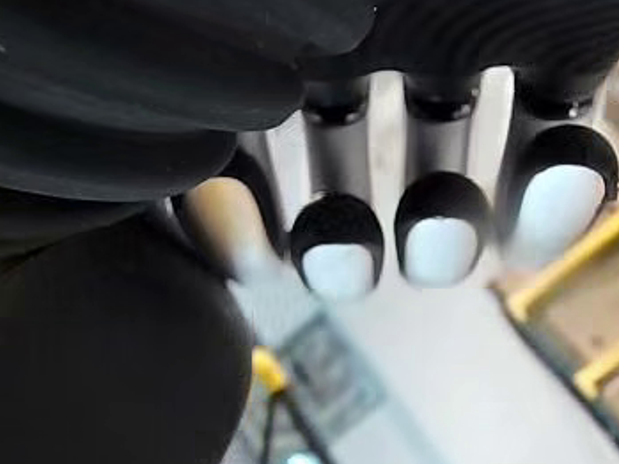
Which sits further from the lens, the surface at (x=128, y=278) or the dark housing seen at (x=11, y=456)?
the surface at (x=128, y=278)
